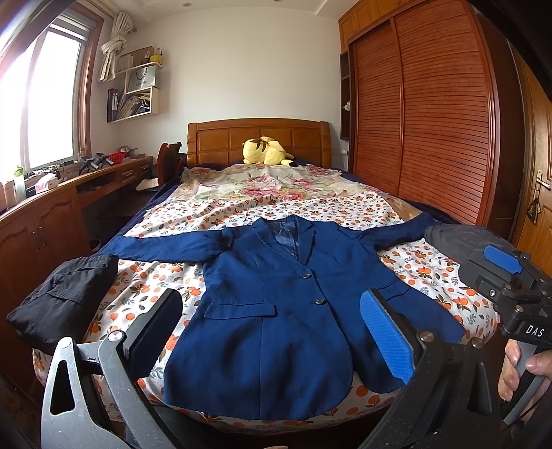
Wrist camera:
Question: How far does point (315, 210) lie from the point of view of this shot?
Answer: 85.6 centimetres

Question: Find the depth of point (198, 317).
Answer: 31.9 centimetres

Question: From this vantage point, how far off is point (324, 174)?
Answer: 155.8 centimetres

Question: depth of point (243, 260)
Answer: 50.3 centimetres

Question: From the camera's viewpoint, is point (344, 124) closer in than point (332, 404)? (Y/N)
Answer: N

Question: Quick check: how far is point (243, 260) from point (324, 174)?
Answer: 126.6 centimetres

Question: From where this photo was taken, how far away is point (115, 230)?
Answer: 114.9 centimetres

